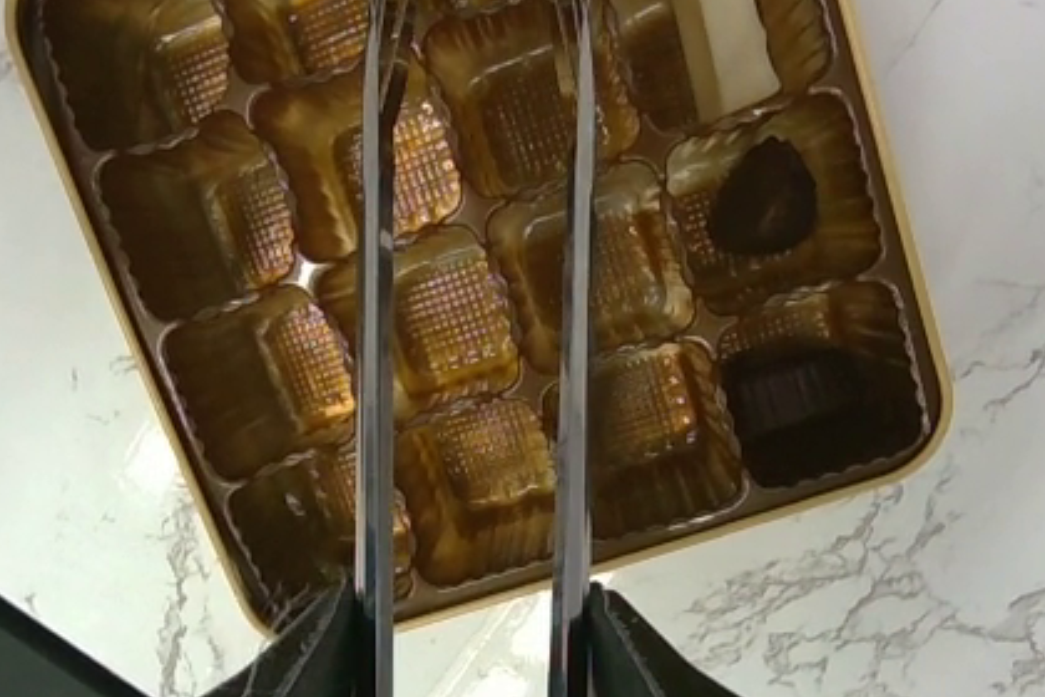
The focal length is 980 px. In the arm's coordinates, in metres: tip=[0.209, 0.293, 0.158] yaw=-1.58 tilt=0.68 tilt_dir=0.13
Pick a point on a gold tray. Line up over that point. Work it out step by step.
Gold tray: pixel (185, 31)
Where the gripper would land: (526, 457)
Gap right in the picture ≈ -0.089 m
Gap up in the picture ≈ 0.115 m
Picture right, in the arm's axes = (cos(yaw), sin(yaw)) = (cos(-1.58), sin(-1.58)) = (-0.009, -1.000)
Picture up, in the arm's axes = (-sin(yaw), cos(yaw)) = (1.000, -0.009)
Move = gap right × picture right + gap up × picture up = -0.089 × (-0.009, -1.000) + 0.115 × (1.000, -0.009) = (0.116, 0.088) m
Target = tip + move = (0.209, 0.293) + (0.116, 0.088) = (0.325, 0.381) m
Length of the move = √(0.116² + 0.088²) = 0.146 m
Lined up before the move (within 0.02 m)? 0.146 ≥ 0.02, so no
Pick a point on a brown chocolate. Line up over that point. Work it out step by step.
Brown chocolate: pixel (767, 205)
Where the gripper would land: (526, 457)
Gap right in the picture ≈ 0.060 m
Gap up in the picture ≈ 0.067 m
Picture right, in the arm's axes = (cos(yaw), sin(yaw)) = (cos(-1.58), sin(-1.58)) = (-0.009, -1.000)
Picture up, in the arm's axes = (-sin(yaw), cos(yaw)) = (1.000, -0.009)
Move = gap right × picture right + gap up × picture up = 0.060 × (-0.009, -1.000) + 0.067 × (1.000, -0.009) = (0.066, -0.061) m
Target = tip + move = (0.209, 0.293) + (0.066, -0.061) = (0.275, 0.232) m
Length of the move = √(0.066² + (-0.061)²) = 0.090 m
Lined up before the move (within 0.02 m)? 0.090 ≥ 0.02, so no
